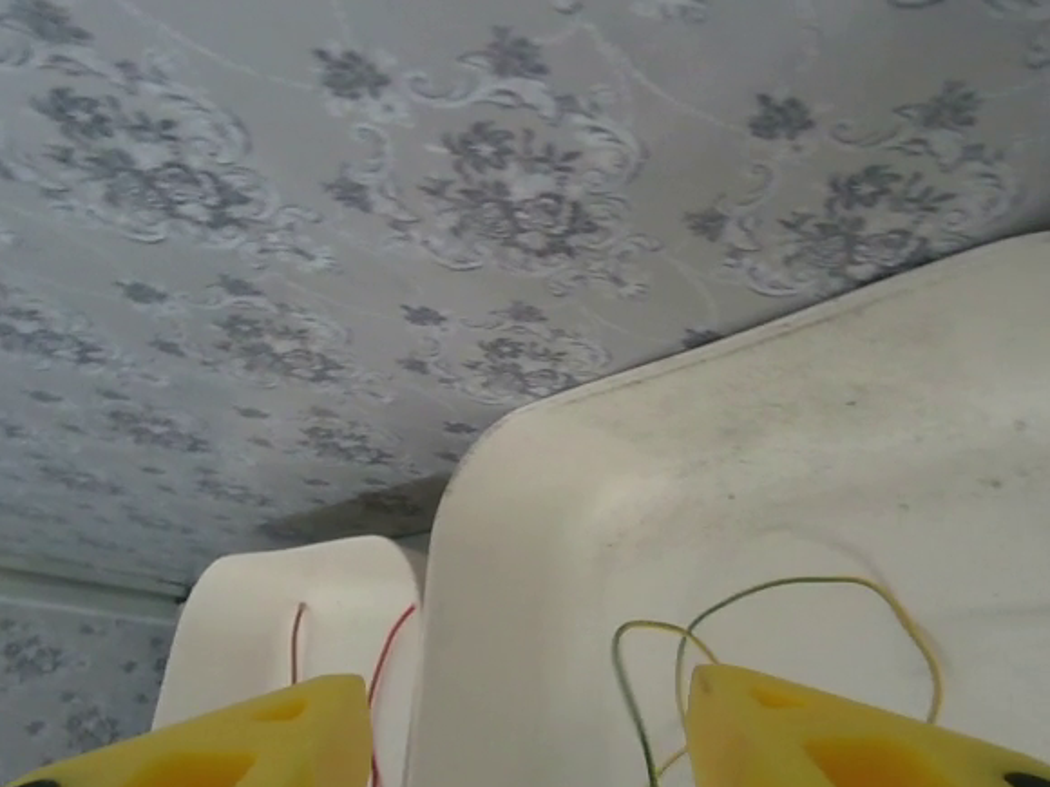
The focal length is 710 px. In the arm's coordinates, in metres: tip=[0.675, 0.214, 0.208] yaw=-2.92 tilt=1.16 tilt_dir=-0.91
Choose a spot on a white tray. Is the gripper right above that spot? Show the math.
White tray: pixel (898, 433)
Where the gripper would land: (954, 774)
Gap right in the picture ~ 0.017 m (measured in the arm's xy plane; from this camera angle, the point appears left of the landing spot)
Gap up in the picture ~ 0.103 m
Picture right, in the arm's axes = (cos(yaw), sin(yaw)) = (cos(-2.92), sin(-2.92)) = (-0.976, -0.220)
Picture up, in the arm's axes = (-sin(yaw), cos(yaw)) = (0.220, -0.976)
Move = gap right * picture right + gap up * picture up = 0.017 * (-0.976, -0.220) + 0.103 * (0.220, -0.976) = (0.006, -0.104) m
New position = tip + move = (0.675, 0.214) + (0.006, -0.104) = (0.681, 0.110) m
Distance to move = sqrt(0.006**2 + (-0.104)**2) = 0.104 m
Lined up (within 0.02 m)? 0.104 >= 0.02, so no
